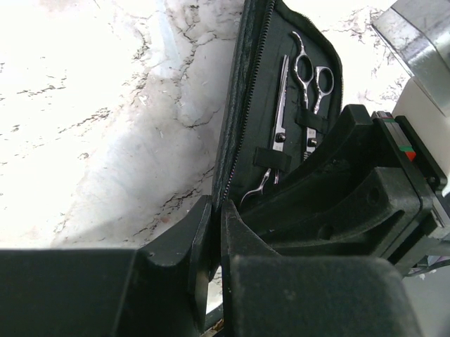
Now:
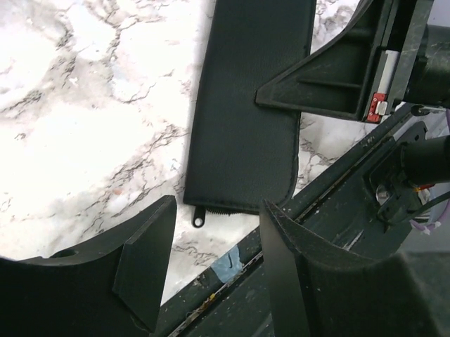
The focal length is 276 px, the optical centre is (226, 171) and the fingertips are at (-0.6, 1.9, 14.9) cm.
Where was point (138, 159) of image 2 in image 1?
[189, 187]
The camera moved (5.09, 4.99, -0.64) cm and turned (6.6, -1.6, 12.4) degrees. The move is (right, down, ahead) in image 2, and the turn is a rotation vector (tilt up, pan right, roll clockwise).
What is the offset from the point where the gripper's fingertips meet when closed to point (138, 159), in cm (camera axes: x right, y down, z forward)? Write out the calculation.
Same point in image 1: (189, 187)
Lens distortion: small
With the camera's turn undone = (189, 187) rotated by (-6.6, 1.6, -12.4) degrees = (204, 226)
Disparity in y = 226 - 159 = 67 px
Pixels from centre = 226 - 171 = 55 px
Depth = (focal length * move down - pixels from centre * move ahead) / disparity = (276 * 4.99 - 55 * (-0.64)) / 67 = (1377.24 - (-35.2)) / 67 = 1412.44 / 67 = 21.1 cm
Right of the camera = (x - centre x) * depth / focal length = (138 - 226) * 21.1 / 276 = -6.7 cm
Down from the camera = (y - centre y) * depth / focal length = (159 - 171) * 21.1 / 276 = -0.9 cm
From the fingertips = (right, down, depth) - fingertips = (-6.7, -0.9, 21.1) - (-0.6, 1.9, 14.9) = (-6.1, -2.8, 6.2) cm
Would the fingertips close on that exact spot? no
